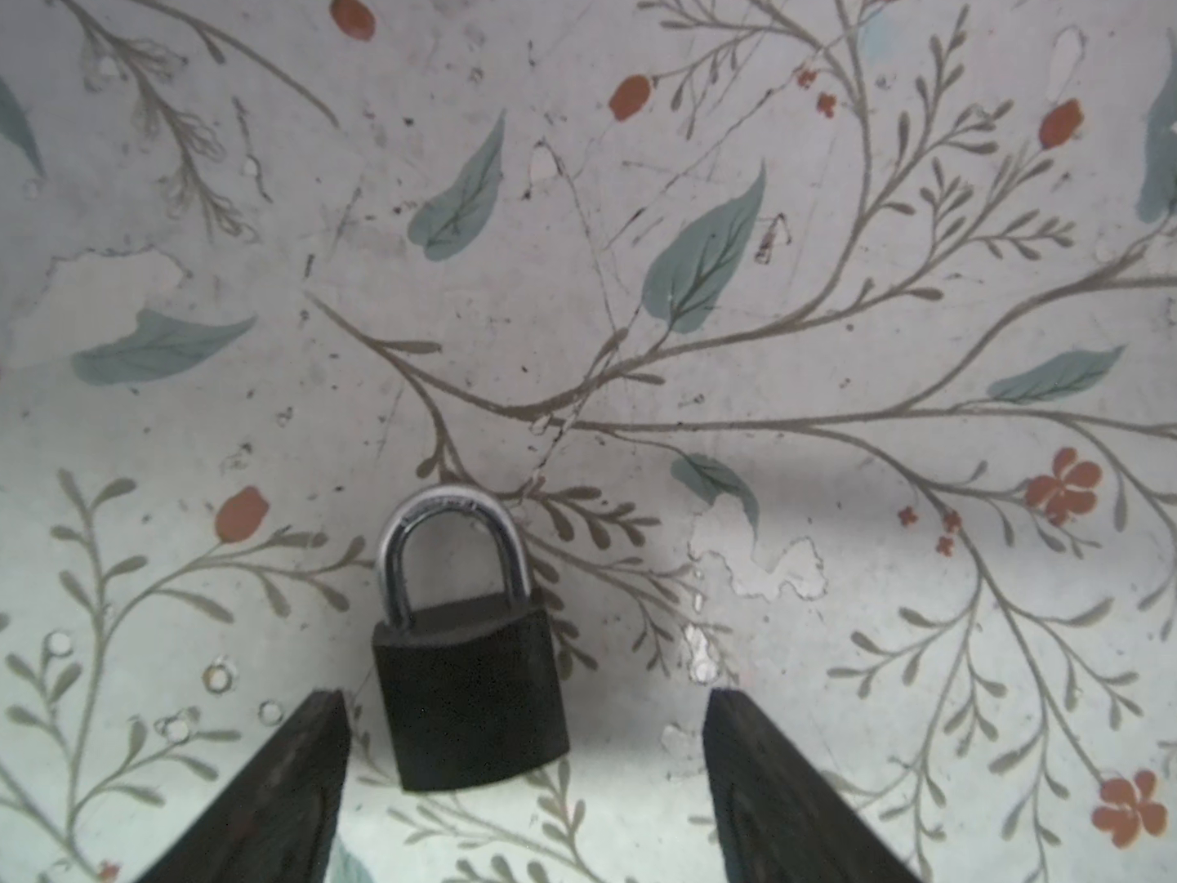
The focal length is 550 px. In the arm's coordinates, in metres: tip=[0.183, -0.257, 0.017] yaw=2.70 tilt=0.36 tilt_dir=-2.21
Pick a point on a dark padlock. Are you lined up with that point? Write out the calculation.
Dark padlock: pixel (466, 655)
Spot straight below the gripper: (520, 711)
Error right in the image ≈ -0.010 m
Error up in the image ≈ 0.011 m
Image right, in the arm's axes = (cos(yaw), sin(yaw)) = (cos(2.70), sin(2.70)) = (-0.904, 0.427)
Image up, in the arm's axes = (-sin(yaw), cos(yaw)) = (-0.427, -0.904)
Move = error right × image right + error up × image up = -0.010 × (-0.904, 0.427) + 0.011 × (-0.427, -0.904) = (0.004, -0.014) m
New position = tip + move = (0.183, -0.257) + (0.004, -0.014) = (0.187, -0.271) m
Length of the move = √(0.004² + (-0.014)²) = 0.015 m
Lined up (within 0.02 m)? 0.015 < 0.02, so yes
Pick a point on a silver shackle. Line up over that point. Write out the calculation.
Silver shackle: pixel (444, 499)
Spot straight below the gripper: (520, 711)
Error right in the image ≈ -0.014 m
Error up in the image ≈ 0.033 m
Image right, in the arm's axes = (cos(yaw), sin(yaw)) = (cos(2.70), sin(2.70)) = (-0.904, 0.427)
Image up, in the arm's axes = (-sin(yaw), cos(yaw)) = (-0.427, -0.904)
Move = error right × image right + error up × image up = -0.014 × (-0.904, 0.427) + 0.033 × (-0.427, -0.904) = (-0.001, -0.036) m
New position = tip + move = (0.183, -0.257) + (-0.001, -0.036) = (0.182, -0.293) m
Length of the move = √((-0.001)² + (-0.036)²) = 0.036 m
Lined up before the move (within 0.02 m)? 0.036 ≥ 0.02, so no
